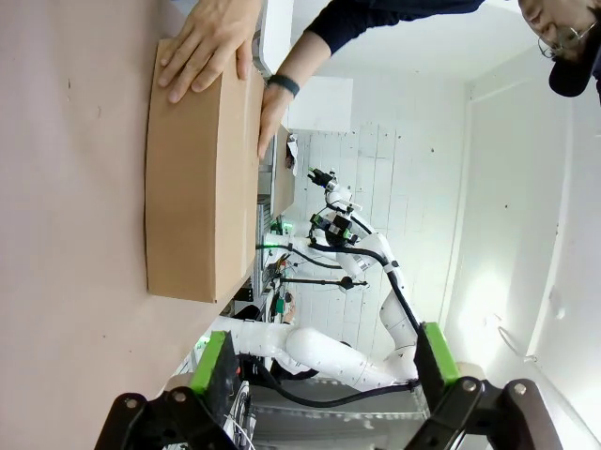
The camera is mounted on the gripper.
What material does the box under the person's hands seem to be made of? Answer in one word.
Cardboard
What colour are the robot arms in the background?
The robot arms in the background are mostly white.
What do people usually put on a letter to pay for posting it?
A postage stamp
Tell me how far it is between the box located at (192, 179) and pixel (461, 90). (in centimetres)
330.6
Am I right that pixel (166, 247) is closer to the camera than pixel (48, 176), or not?
Nope
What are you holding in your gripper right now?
I'm not holding anything; my gripper is open and empty.
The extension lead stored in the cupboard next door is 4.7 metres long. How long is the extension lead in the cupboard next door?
4.7 metres
